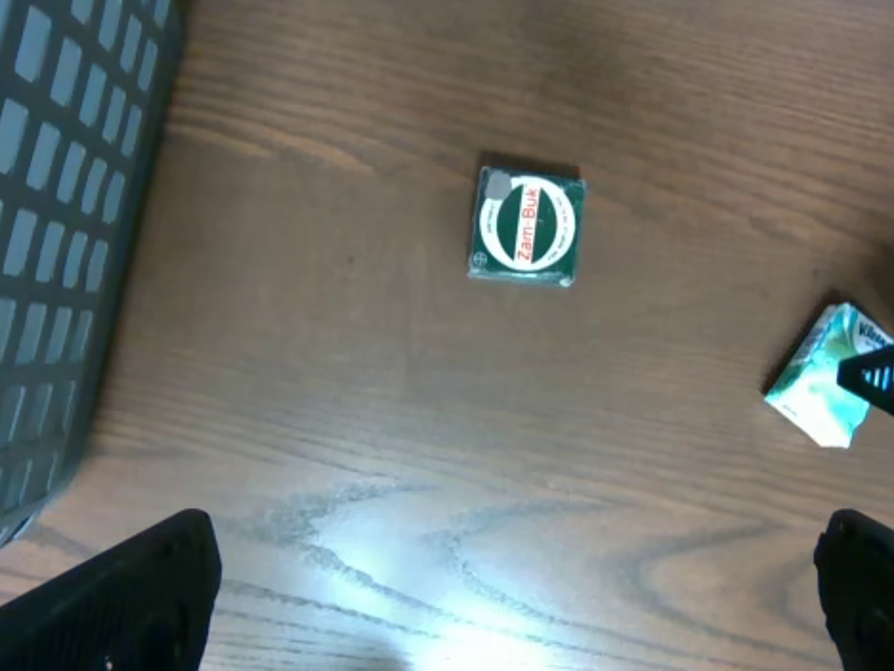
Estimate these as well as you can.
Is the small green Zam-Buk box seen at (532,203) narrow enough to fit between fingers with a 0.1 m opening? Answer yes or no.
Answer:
yes
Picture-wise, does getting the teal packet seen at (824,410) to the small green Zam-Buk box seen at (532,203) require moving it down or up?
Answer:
up
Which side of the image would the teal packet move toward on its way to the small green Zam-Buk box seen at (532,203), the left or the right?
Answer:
left
